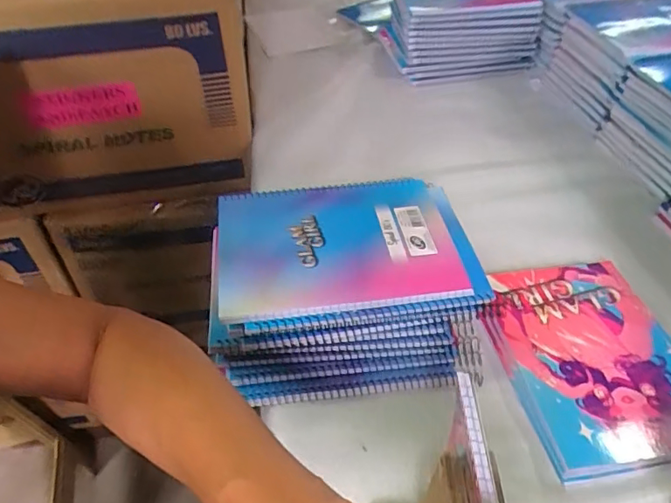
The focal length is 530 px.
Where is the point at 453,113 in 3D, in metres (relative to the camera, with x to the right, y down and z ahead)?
(0.182, -0.213, 0.812)

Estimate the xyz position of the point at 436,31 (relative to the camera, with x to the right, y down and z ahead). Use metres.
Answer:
(0.153, -0.333, 0.801)

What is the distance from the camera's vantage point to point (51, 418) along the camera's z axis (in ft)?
3.725

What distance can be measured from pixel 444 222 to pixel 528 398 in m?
0.166

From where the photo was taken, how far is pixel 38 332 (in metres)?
0.294

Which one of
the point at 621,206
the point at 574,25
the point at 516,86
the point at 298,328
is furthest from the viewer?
the point at 516,86

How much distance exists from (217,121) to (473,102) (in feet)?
1.256

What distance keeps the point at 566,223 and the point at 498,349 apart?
240mm

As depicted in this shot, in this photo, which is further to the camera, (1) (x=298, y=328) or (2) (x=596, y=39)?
(2) (x=596, y=39)

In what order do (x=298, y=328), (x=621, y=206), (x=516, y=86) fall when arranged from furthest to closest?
(x=516, y=86), (x=621, y=206), (x=298, y=328)

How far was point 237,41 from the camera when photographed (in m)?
0.659

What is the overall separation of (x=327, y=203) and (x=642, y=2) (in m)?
0.755

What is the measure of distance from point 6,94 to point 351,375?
54.6 cm

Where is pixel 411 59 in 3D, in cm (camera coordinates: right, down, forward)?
(12.9, -32.4, 89.4)

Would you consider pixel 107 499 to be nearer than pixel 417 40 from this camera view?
No

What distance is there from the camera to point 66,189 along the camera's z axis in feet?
2.449

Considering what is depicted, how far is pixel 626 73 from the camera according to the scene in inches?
26.72

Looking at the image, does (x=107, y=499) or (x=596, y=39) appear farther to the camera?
(x=107, y=499)

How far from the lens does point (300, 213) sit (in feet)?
1.593

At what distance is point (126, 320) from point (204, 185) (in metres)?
0.458

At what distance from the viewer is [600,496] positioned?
15.65 inches

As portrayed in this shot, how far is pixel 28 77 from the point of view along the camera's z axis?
2.085ft

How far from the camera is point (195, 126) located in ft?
2.365
